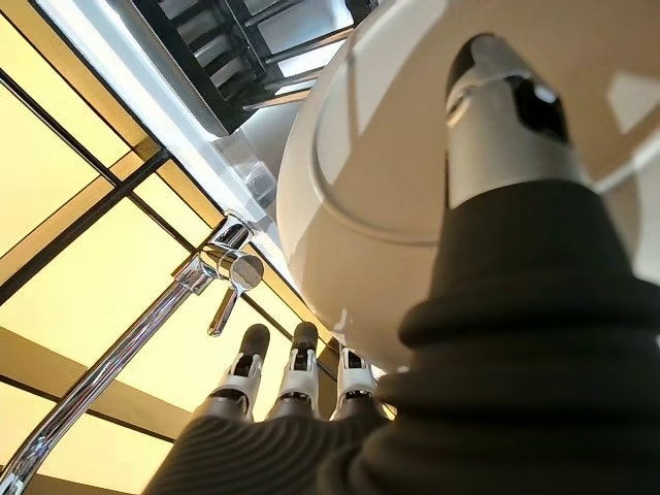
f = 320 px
- Find the depth of the surface at x=58, y=447. [centimeters] Digits only.
= 39.4
- What is the direct line distance between the surface at x=295, y=94 and the surface at x=172, y=164 in centimeters? Digits only.
= 18.4
- Tell me the distance from the viewpoint to the surface at x=81, y=221. [centimeters] Digits only.
= 34.8
- closer one? the surface at x=212, y=244 / the surface at x=295, y=94
= surface at x=295, y=94
- depth from camera for the surface at x=172, y=164
[centimeters] Digits only.
= 38.4
- Range to the surface at x=257, y=59 in centimeters? Digits only.
= 28.3
- camera to the surface at x=235, y=257 distance pls
[centimeters] Digits only.
= 38.1
